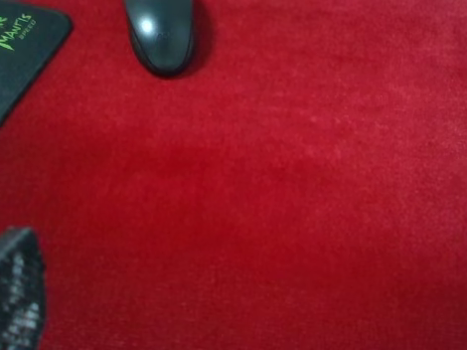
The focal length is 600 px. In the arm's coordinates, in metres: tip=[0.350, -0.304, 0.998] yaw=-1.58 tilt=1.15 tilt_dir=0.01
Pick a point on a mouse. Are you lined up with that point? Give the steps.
Mouse: pixel (161, 24)
Where the gripper would land, going straight down: below the picture
Offset right in the picture ≈ -0.071 m
Offset up in the picture ≈ 0.316 m
Picture right, in the arm's axes = (cos(yaw), sin(yaw)) = (cos(-1.58), sin(-1.58)) = (-0.009, -1.000)
Picture up, in the arm's axes = (-sin(yaw), cos(yaw)) = (1.000, -0.009)
Move = offset right × picture right + offset up × picture up = -0.071 × (-0.009, -1.000) + 0.316 × (1.000, -0.009) = (0.317, 0.068) m
New position = tip + move = (0.350, -0.304) + (0.317, 0.068) = (0.667, -0.236) m
Distance to move = √(0.317² + 0.068²) = 0.324 m
Lined up (within 0.02 m)? 0.324 ≥ 0.02, so no
